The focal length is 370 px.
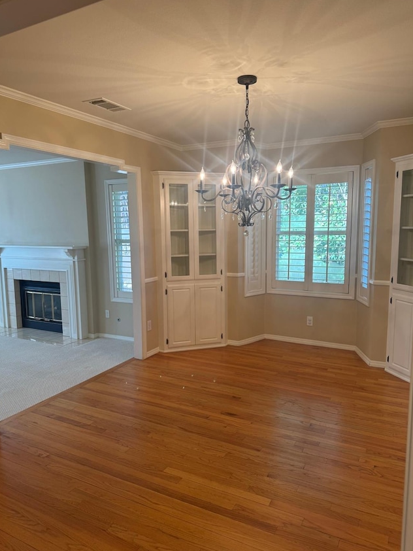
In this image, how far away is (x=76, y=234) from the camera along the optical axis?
227 inches

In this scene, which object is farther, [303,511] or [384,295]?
[384,295]

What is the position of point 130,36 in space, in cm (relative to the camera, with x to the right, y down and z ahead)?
(-45, -140, 219)

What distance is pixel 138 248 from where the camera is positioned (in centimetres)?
463

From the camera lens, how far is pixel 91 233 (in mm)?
5675

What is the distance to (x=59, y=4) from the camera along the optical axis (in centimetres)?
123

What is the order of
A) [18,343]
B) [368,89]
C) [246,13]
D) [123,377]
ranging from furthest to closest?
[18,343] > [123,377] > [368,89] > [246,13]

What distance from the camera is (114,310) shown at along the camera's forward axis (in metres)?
5.76

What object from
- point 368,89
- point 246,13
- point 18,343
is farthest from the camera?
point 18,343

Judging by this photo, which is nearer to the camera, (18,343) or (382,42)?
(382,42)

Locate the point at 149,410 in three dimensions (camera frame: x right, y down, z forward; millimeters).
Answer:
(-532, 1259, 3490)

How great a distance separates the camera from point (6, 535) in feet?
6.85

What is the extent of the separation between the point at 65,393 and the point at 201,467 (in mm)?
1904

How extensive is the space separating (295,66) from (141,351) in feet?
11.8

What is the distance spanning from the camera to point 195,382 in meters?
4.10

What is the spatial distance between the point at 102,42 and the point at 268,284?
3.86m

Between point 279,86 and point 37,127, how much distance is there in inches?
82.2

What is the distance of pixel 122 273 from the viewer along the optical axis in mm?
5595

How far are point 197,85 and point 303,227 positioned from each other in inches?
106

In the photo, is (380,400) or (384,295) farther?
(384,295)

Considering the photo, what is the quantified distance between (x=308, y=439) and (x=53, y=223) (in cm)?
486

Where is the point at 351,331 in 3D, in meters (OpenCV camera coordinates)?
(1.95, 0.75, 5.03)

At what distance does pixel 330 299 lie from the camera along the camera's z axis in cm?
507
